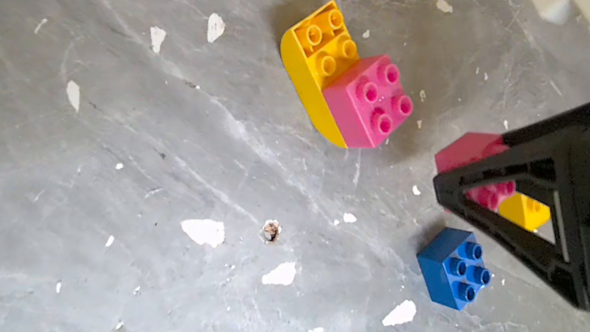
In this wrist-camera shot, is the blue brick at (453,266) to the right or the left of the yellow brick at (316,43)? right
Does the width of the pink brick at (370,107) fall short of 50 millimeters? yes
The gripper's maximum opening is 20 millimeters. Is the blue brick at (453,266) too wide to go between the fingers? yes
